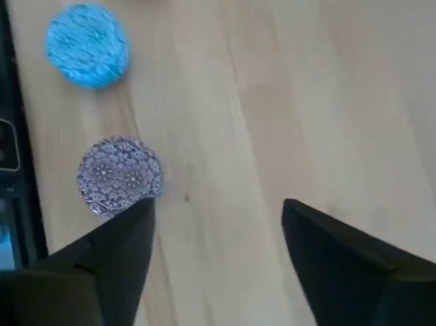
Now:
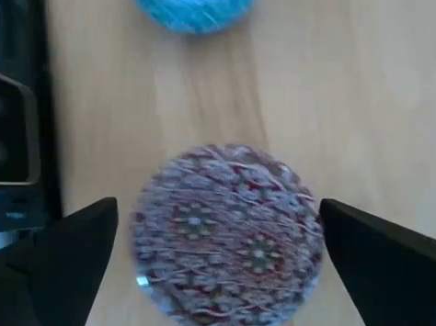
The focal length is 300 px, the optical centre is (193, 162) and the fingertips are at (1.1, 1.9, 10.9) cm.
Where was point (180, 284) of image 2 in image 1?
[103, 200]
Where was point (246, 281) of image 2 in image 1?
[129, 192]
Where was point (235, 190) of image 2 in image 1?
[117, 155]
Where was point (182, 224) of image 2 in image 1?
[99, 175]
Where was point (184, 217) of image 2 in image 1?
[99, 172]
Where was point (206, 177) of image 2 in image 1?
[104, 153]
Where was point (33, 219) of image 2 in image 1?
[20, 190]
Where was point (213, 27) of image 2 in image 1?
[101, 85]
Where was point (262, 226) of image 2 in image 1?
[132, 167]
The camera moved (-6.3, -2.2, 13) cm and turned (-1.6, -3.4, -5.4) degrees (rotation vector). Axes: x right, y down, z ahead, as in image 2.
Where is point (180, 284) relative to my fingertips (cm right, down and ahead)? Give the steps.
Match in image 1: (103, 200)
Lens distortion: small
Corrected for the turn = (103, 200) rotated by (1.6, 3.4, 5.4) degrees = (120, 183)
Disparity in y = 183 - 284 = -101 px
Pixels from centre = 183 - 162 = 21 px
Depth = (focal length * move down - pixels from centre * move ahead) / disparity = (300 * (-2.2) - 21 * 13) / (-101) = (-660 - 273) / (-101) = -933 / (-101) = 9.2 cm
Right of the camera = (x - centre x) * depth / focal length = (180 - 193) * 9.2 / 300 = -0.4 cm
Down from the camera = (y - centre y) * depth / focal length = (284 - 162) * 9.2 / 300 = 3.7 cm
Offset = (right, down, depth) - fingertips = (-0.4, 3.7, 9.2) - (1.1, 1.9, 10.9) = (-1.5, 1.8, -1.7) cm
Between the fingers? maybe
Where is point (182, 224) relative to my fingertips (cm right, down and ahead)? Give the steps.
Match in image 1: (99, 175)
Lens distortion: small
Corrected for the turn = (99, 175) rotated by (1.6, 3.4, 5.4) degrees = (118, 159)
Disparity in y = 159 - 224 = -65 px
Pixels from centre = 159 - 162 = -3 px
Depth = (focal length * move down - pixels from centre * move ahead) / disparity = (300 * (-2.2) - (-3) * 13) / (-65) = (-660 - (-39)) / (-65) = -621 / (-65) = 9.6 cm
Right of the camera = (x - centre x) * depth / focal length = (182 - 193) * 9.6 / 300 = -0.4 cm
Down from the camera = (y - centre y) * depth / focal length = (224 - 162) * 9.6 / 300 = 2.0 cm
Offset = (right, down, depth) - fingertips = (-0.4, 2.0, 9.6) - (1.1, 1.9, 10.9) = (-1.5, 0.1, -1.3) cm
Between the fingers? yes
